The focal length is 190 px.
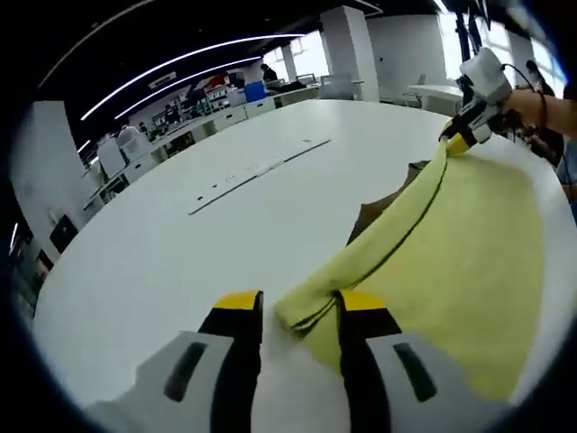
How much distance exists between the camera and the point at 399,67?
304.6cm

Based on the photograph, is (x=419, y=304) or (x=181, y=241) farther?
(x=181, y=241)

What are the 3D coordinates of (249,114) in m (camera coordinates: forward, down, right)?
(1.987, -1.157, -0.561)

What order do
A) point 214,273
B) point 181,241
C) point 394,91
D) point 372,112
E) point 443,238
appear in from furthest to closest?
point 394,91
point 372,112
point 181,241
point 214,273
point 443,238

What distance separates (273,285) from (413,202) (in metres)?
0.149

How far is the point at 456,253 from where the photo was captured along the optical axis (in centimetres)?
11.4

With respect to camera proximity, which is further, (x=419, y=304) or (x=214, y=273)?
(x=214, y=273)

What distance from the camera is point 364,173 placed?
24.1 centimetres

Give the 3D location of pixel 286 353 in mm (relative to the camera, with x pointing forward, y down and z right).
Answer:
(100, 92, -7)

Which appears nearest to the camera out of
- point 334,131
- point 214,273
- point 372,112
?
point 214,273

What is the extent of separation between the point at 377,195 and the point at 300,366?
0.183m

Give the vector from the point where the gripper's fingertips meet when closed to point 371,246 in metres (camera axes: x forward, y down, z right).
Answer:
(0.011, -0.024, 0.059)

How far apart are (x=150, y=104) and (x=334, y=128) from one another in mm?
6717

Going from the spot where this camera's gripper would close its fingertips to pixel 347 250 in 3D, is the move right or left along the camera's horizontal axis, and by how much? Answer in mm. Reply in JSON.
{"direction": "right", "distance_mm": 40}

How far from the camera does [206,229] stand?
220 mm

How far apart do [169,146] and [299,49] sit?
15.225 ft

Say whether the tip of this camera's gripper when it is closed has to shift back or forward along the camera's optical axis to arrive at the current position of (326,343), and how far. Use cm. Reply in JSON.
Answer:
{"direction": "back", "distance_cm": 2.6}

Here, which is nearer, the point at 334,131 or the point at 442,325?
the point at 442,325

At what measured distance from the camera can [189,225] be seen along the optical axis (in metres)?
0.235

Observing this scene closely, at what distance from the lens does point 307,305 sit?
11.2 cm

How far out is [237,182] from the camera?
295mm

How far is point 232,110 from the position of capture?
6.152ft

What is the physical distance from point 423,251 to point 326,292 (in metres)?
0.086

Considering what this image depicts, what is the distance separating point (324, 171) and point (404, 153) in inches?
5.59

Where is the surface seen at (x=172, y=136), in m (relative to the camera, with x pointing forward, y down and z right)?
(1.808, -0.911, -1.500)

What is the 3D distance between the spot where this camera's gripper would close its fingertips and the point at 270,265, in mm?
41

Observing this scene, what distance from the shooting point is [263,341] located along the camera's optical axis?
0.356ft
